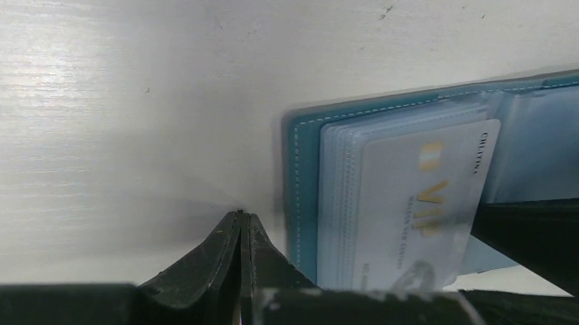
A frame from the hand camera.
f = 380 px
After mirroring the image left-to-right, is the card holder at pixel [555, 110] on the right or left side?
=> left
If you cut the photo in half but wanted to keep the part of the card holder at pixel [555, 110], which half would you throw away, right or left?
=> left
